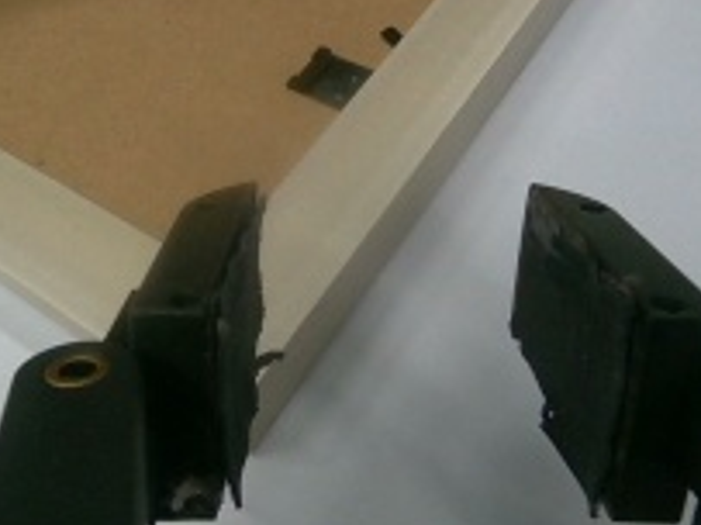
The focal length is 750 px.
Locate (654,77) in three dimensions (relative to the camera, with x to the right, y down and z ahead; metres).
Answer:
(0.075, -0.046, 0.186)

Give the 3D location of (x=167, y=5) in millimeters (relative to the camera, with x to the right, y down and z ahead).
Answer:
(-49, -69, 195)

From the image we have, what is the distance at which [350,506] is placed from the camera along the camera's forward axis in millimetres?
141

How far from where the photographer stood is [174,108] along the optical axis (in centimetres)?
17.5

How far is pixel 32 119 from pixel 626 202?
141mm

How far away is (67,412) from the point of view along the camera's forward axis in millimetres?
62

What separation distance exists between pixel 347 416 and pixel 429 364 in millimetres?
20

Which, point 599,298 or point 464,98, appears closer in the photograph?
point 599,298

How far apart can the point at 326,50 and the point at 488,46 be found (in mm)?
38

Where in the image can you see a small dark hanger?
(329,81)

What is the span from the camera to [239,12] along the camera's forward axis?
0.624 feet

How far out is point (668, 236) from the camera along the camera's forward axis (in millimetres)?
163

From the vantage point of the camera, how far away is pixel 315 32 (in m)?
0.183

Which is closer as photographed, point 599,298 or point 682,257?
point 599,298

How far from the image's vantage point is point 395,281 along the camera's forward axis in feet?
0.537

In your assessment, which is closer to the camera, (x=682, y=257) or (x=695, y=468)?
(x=695, y=468)

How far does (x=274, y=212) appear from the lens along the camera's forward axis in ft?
0.498
